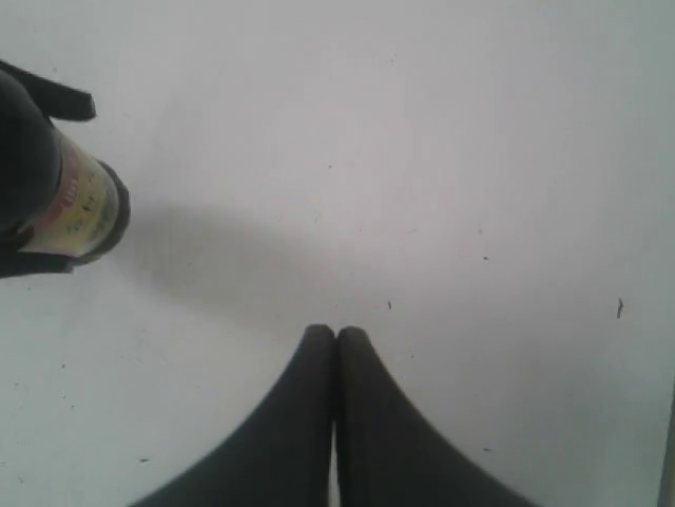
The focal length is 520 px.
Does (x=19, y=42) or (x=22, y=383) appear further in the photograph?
(x=19, y=42)

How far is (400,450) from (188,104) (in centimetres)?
32.3

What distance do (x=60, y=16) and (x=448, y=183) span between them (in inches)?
11.30

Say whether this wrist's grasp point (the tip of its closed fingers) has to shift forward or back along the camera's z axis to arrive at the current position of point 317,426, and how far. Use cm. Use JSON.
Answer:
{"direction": "back", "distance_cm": 4.2}

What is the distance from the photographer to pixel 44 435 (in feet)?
1.00

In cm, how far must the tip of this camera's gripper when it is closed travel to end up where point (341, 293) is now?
22.1

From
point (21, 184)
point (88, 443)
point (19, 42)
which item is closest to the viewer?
point (21, 184)

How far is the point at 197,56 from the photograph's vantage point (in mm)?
360

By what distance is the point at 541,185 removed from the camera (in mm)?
373

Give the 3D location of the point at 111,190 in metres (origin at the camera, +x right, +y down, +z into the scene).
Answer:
(-0.125, -0.023, 0.291)

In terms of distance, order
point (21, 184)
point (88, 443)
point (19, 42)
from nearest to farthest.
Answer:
1. point (21, 184)
2. point (88, 443)
3. point (19, 42)

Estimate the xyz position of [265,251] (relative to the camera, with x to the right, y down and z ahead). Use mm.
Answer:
(-46, 13, 340)

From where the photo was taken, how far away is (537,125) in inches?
15.05

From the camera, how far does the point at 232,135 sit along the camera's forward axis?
35.2cm

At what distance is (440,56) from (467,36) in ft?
0.09

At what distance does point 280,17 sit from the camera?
1.224 ft

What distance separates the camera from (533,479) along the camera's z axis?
0.33 metres

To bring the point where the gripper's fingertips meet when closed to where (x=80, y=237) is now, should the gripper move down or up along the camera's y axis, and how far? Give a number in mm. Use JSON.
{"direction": "up", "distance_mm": 29}

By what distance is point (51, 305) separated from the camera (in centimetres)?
31.8

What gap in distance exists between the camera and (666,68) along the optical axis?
406 millimetres

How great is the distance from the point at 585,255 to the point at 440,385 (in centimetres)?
13.9

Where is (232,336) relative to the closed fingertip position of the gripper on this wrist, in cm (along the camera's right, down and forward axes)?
(-6.5, 3.4, 20.7)

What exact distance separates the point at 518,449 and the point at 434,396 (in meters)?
0.06

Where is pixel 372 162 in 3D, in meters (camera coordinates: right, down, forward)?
(0.026, -0.048, 0.361)

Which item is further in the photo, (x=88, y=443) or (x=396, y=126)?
(x=396, y=126)

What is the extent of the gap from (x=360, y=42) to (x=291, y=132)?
0.281 ft

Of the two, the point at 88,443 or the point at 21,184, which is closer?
the point at 21,184
